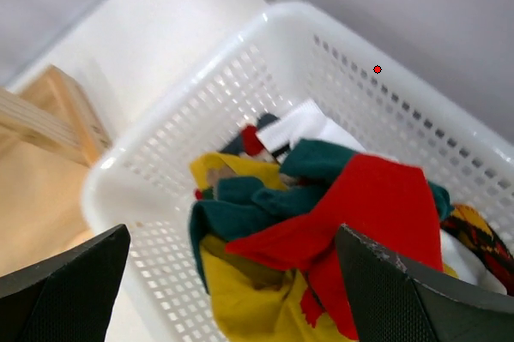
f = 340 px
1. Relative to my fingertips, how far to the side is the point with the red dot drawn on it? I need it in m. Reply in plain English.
0.109 m to the right, approximately.
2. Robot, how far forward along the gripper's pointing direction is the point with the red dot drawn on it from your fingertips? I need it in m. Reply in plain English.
About 0.148 m, forward only.
